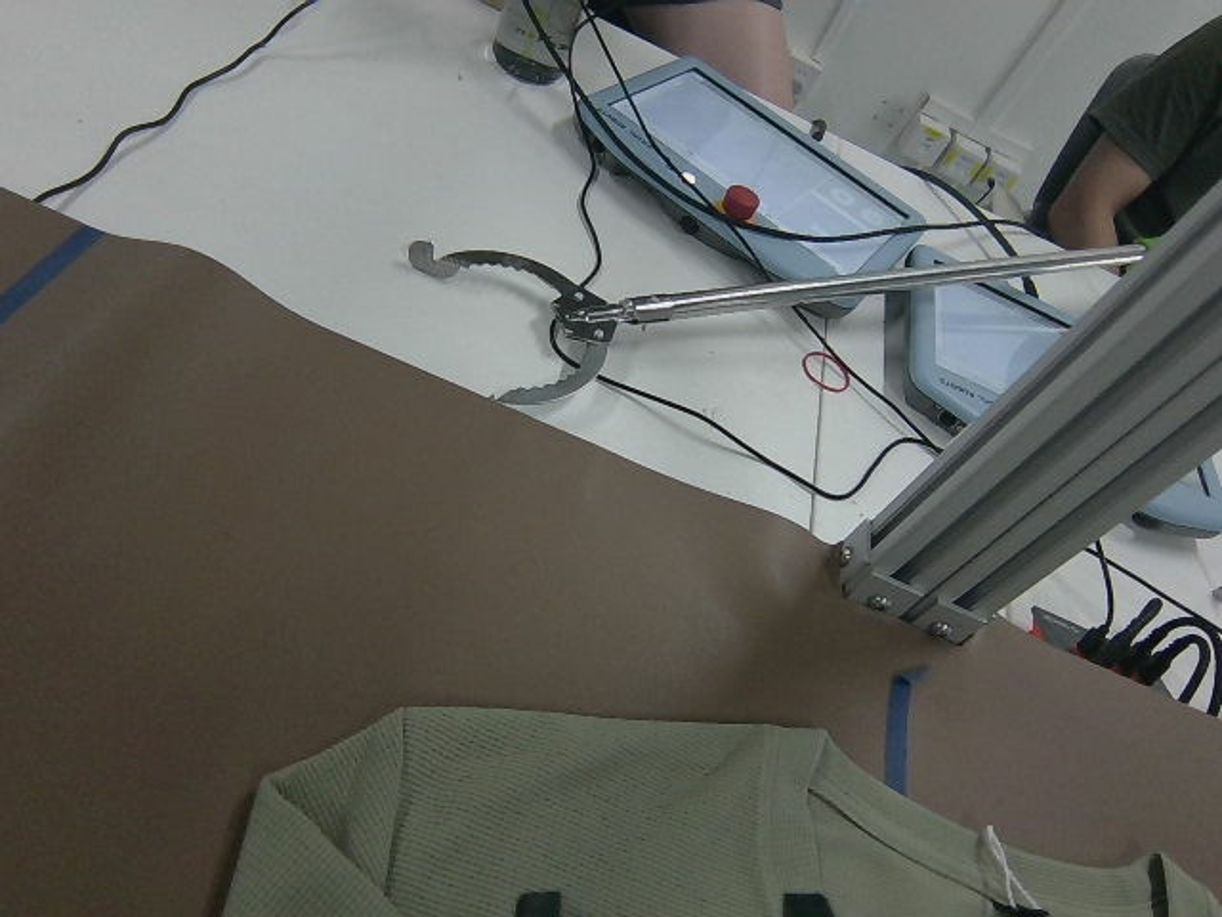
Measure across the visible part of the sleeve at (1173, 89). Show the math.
Actual size ≈ 11.0 cm
Edge pixels: (1153, 63), (1202, 127)
Size in pixels = √((1202 - 1153)² + (127 - 63)²) = 81 px
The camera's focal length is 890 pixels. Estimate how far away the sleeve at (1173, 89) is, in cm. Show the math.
Depth = focal length × actual size / size in pixels = 890 × 11.0 / 81 = 120.9 cm
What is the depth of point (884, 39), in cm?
205.0
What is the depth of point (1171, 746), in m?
0.432
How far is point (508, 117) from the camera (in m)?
0.754
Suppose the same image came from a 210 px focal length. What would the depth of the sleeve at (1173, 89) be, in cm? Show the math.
Depth = focal length × actual size / size in pixels = 210 × 11.0 / 81 = 28.5 cm
